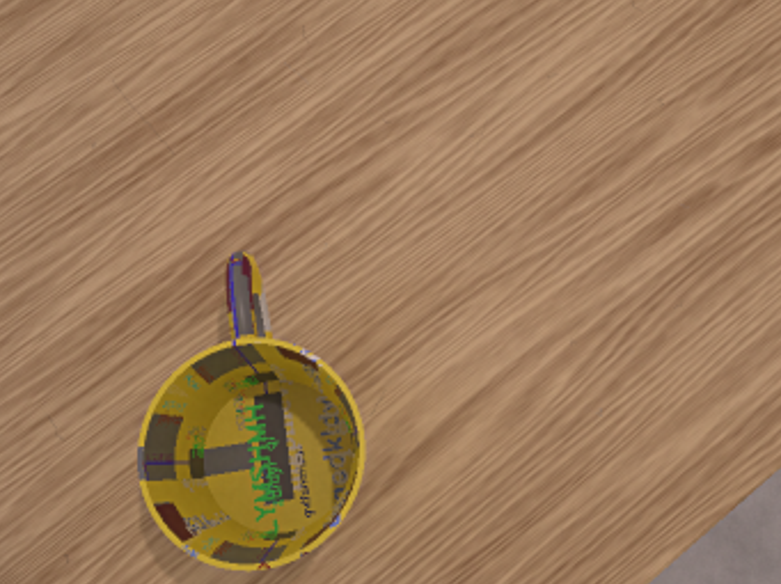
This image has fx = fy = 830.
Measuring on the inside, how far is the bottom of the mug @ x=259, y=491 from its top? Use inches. 2.6
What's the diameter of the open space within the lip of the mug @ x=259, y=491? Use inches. 3.0
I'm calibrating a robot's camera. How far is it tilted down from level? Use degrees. 78
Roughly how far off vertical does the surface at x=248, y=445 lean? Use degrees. 90
